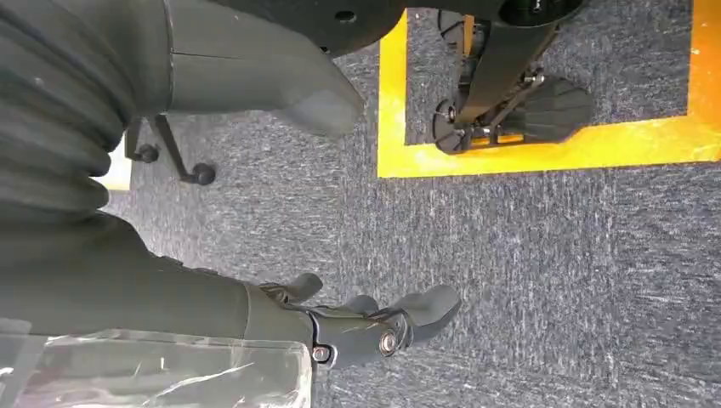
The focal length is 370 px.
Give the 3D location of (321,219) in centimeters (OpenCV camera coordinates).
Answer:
(-8.8, 2.9, 82.6)

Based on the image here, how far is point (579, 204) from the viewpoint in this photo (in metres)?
0.538

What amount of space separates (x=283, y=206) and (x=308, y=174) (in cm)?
10.9

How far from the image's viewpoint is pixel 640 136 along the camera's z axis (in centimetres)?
49.9

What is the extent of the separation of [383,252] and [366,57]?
0.406 meters

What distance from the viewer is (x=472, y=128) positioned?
599 millimetres

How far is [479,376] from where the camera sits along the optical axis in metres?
0.614

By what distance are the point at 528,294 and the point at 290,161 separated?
587 millimetres

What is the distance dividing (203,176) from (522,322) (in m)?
0.892

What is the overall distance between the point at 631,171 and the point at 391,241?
399mm

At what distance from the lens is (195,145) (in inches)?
43.76

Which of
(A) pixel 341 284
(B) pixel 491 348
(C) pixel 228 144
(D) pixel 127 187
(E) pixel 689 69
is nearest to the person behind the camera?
(E) pixel 689 69

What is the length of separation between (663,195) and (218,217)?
3.230ft

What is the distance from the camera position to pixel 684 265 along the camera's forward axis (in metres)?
0.472

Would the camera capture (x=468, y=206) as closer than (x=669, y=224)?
No

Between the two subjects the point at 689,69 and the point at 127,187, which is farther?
the point at 127,187

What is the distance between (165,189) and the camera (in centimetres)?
121.0

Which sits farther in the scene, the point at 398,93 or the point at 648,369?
the point at 398,93

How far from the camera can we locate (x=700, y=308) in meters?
0.463

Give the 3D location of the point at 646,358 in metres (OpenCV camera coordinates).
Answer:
(0.385, 0.204, 0.490)

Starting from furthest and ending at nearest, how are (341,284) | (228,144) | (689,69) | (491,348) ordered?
1. (228,144)
2. (341,284)
3. (491,348)
4. (689,69)

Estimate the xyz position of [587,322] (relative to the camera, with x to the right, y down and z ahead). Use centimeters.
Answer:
(32.9, 16.9, 53.0)

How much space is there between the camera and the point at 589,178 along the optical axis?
1.745ft
